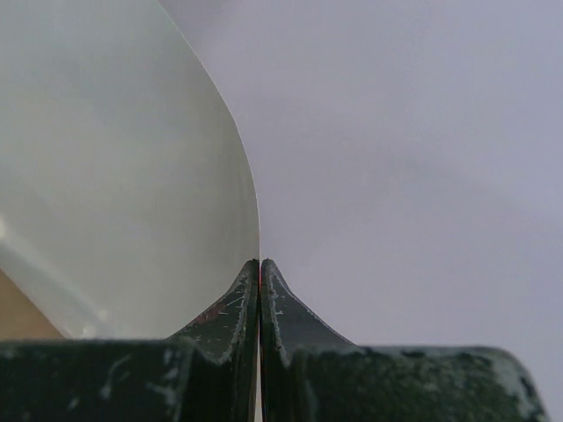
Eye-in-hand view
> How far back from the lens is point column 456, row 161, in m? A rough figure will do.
0.57 metres
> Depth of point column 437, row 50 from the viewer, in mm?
554 millimetres
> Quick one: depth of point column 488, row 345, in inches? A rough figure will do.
24 inches
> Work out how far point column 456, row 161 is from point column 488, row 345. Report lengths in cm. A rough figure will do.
29 centimetres
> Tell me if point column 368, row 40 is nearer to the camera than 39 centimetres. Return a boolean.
false
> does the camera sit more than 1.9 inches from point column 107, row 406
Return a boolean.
false
